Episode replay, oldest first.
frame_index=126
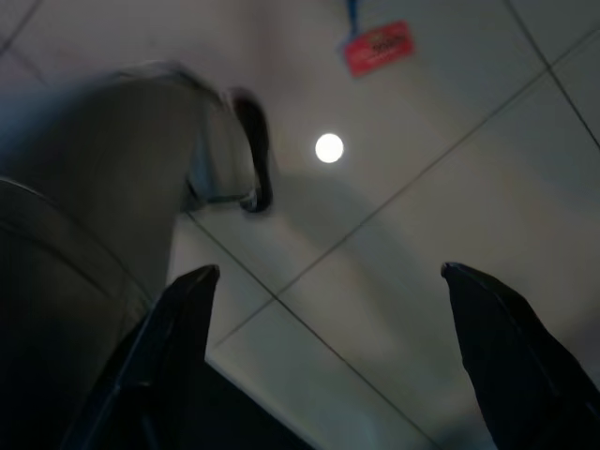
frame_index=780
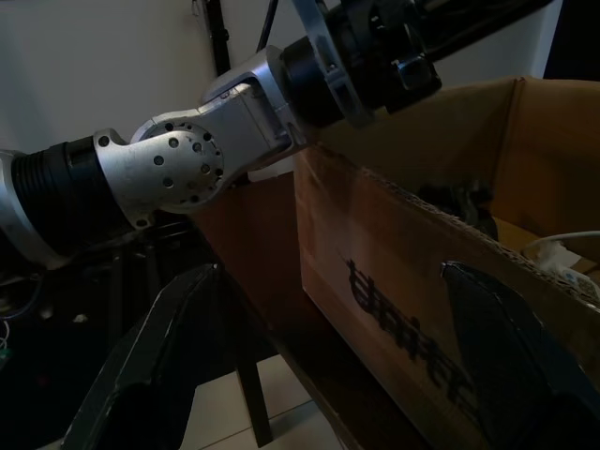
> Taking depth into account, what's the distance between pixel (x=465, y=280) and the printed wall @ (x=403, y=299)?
12.5 cm.
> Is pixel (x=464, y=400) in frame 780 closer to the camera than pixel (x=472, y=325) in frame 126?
Nope.
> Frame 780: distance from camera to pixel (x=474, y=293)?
9.2 cm.
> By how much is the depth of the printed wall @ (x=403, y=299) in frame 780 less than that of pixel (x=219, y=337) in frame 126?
50.4 cm.
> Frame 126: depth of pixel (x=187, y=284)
9.1 cm.
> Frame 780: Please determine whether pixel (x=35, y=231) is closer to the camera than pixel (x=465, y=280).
Nope.
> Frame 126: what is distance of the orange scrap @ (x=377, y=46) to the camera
57.4 cm.
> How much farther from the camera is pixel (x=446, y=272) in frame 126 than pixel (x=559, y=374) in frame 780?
4.7 cm.
